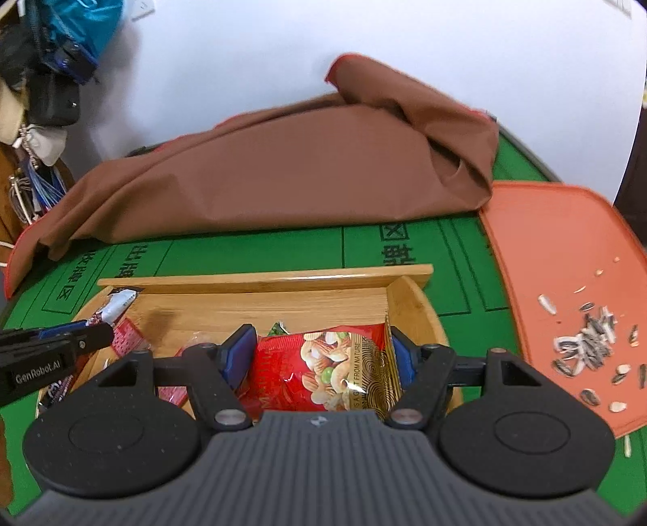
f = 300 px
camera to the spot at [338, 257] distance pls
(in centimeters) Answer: Approximately 32.7 centimeters.
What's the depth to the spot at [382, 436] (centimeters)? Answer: Approximately 5.0 centimeters.
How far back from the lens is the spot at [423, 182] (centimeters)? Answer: Approximately 35.0 centimeters.
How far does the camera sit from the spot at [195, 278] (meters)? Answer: Approximately 0.292 meters.
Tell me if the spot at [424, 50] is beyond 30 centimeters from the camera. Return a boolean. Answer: True
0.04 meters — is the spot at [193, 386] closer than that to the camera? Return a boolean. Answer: False
